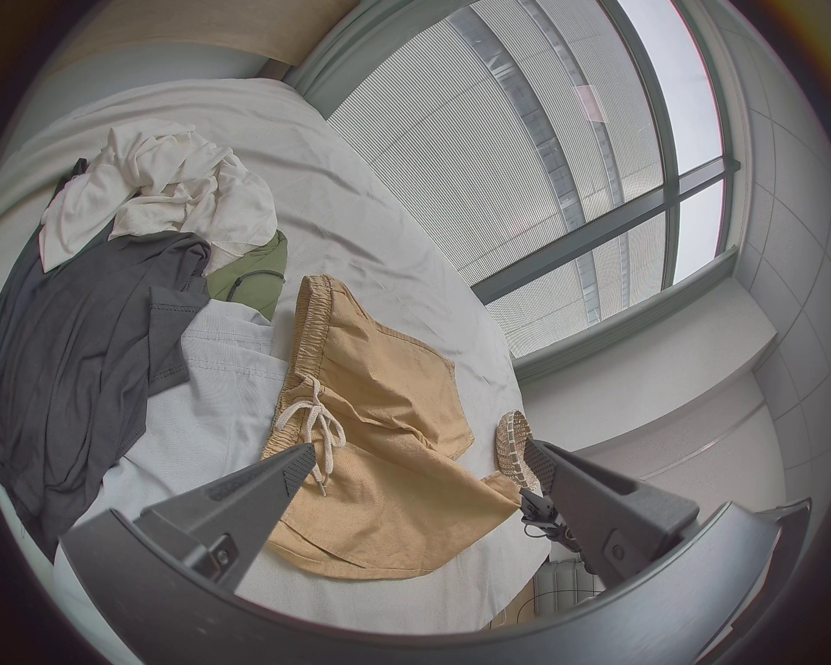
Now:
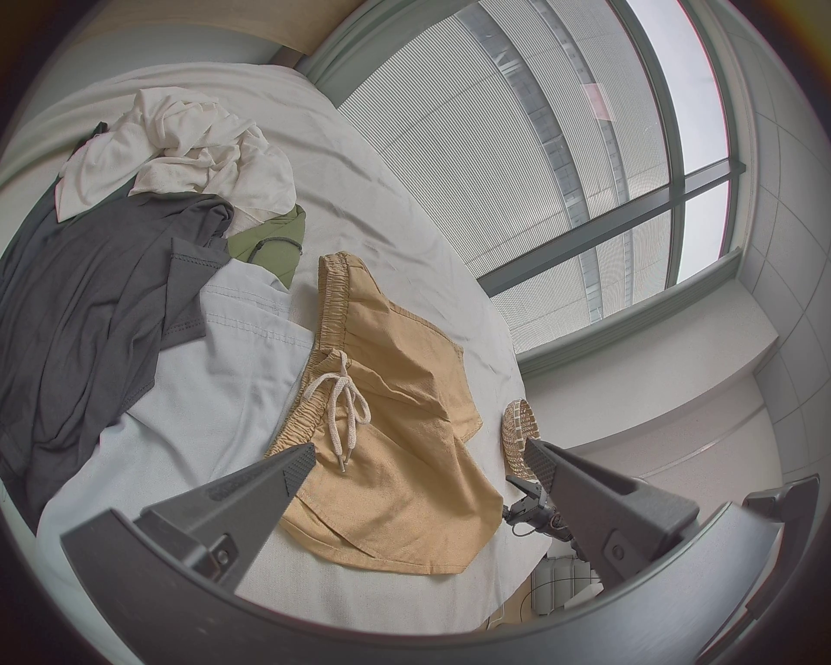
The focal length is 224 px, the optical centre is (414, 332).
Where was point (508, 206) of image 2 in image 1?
[503, 212]
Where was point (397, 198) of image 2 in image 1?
[388, 209]
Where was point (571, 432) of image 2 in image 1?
[569, 437]
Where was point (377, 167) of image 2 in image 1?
[367, 178]
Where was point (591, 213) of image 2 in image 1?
[586, 215]
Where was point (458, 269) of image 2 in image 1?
[452, 279]
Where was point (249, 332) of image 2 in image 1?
[231, 371]
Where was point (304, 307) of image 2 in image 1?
[286, 337]
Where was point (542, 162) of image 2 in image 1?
[536, 166]
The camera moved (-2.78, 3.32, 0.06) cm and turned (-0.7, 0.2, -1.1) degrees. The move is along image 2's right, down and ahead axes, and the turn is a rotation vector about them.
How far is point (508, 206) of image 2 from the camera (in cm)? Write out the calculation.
In image 1: (503, 212)
Lens distortion: too large to triangulate
Estimated depth ≈ 112.8 cm
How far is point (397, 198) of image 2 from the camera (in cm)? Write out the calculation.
In image 1: (388, 209)
Lens distortion: too large to triangulate
Estimated depth ≈ 76.3 cm
